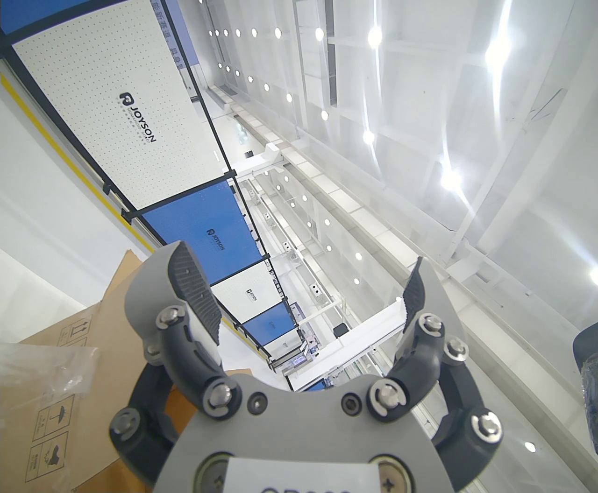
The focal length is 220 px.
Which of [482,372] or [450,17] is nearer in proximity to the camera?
[450,17]

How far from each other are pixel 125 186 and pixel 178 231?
2.306 ft

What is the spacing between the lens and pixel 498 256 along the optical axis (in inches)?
210.44

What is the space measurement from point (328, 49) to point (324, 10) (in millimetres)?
987

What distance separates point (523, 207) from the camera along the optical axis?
4402 millimetres

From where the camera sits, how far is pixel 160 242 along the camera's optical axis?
8.413 ft

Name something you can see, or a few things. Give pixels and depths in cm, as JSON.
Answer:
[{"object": "box", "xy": [117, 298], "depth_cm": 30.9}]

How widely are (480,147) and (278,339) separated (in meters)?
6.767

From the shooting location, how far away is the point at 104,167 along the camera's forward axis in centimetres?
186.2

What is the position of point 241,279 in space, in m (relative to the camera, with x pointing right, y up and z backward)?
(-1.034, -0.528, -3.620)

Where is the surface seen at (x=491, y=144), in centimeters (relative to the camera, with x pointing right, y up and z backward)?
(399.9, 220.8, -455.3)

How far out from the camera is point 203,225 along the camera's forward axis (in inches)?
105.52

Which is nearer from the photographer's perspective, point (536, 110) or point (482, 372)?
point (536, 110)

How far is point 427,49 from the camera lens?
464.3 centimetres

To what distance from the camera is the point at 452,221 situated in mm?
6260

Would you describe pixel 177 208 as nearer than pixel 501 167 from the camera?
Yes

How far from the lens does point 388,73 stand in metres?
5.685

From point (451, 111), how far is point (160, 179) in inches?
237.48
